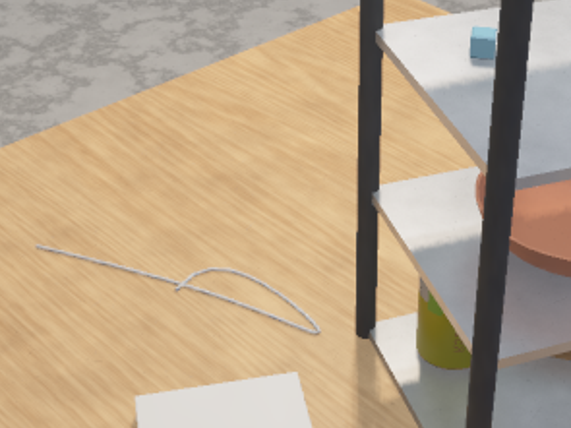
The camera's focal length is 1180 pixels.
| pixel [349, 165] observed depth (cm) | 135 |
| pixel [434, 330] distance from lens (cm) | 103 |
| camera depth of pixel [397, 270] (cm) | 119 |
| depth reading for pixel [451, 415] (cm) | 100 |
